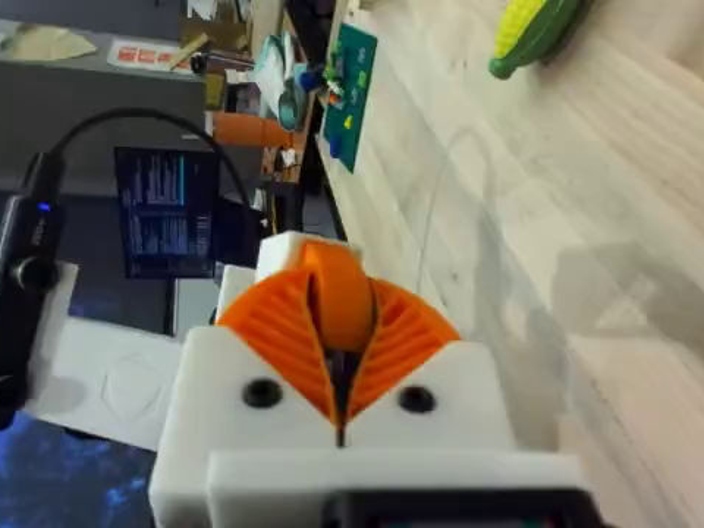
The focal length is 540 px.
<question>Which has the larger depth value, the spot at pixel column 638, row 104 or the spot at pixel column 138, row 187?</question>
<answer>the spot at pixel column 138, row 187</answer>
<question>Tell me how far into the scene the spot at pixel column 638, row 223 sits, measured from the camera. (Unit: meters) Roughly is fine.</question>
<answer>0.25 m</answer>
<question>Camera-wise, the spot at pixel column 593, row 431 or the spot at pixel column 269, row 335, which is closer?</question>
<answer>the spot at pixel column 269, row 335</answer>
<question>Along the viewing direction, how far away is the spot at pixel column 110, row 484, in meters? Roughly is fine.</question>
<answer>2.11 m</answer>
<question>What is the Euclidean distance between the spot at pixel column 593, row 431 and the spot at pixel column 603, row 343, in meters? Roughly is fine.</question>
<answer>0.05 m</answer>
